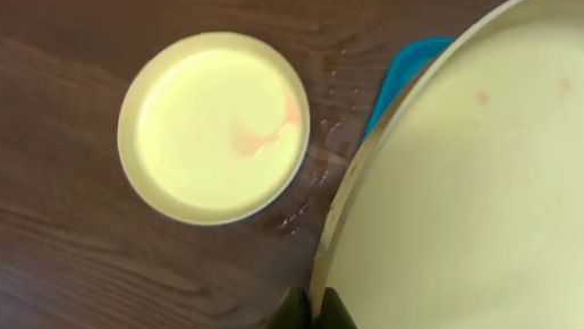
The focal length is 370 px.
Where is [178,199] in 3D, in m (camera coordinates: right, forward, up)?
(-0.109, 0.362, -0.034)

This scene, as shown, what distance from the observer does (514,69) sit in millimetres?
103

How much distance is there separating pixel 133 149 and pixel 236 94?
0.379ft

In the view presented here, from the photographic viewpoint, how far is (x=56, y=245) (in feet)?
1.237

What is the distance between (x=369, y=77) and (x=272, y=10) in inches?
5.00

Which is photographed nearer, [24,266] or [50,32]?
[24,266]

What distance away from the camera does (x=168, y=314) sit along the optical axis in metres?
0.345

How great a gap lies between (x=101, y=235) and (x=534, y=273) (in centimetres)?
37.1

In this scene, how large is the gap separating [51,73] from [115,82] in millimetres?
79

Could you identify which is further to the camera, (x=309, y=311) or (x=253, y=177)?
(x=253, y=177)

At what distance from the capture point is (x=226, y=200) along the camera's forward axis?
35.3 cm

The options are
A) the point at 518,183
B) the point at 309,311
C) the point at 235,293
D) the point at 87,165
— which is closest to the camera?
the point at 309,311

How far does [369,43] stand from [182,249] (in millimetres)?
272

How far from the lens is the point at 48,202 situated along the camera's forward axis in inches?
15.28

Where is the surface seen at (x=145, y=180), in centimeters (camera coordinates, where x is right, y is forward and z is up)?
(-14.1, 36.5, -1.6)

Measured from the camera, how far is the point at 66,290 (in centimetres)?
36.6

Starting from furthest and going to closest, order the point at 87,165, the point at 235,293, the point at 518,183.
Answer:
1. the point at 87,165
2. the point at 235,293
3. the point at 518,183

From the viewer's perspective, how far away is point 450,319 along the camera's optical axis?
0.114 metres

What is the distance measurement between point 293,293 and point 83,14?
0.463 meters

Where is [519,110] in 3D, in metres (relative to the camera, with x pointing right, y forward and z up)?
(0.068, 0.106, 0.016)

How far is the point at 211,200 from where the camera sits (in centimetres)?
35.6

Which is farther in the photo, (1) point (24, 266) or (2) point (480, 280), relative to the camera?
(1) point (24, 266)

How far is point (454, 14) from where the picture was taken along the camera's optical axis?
360 millimetres
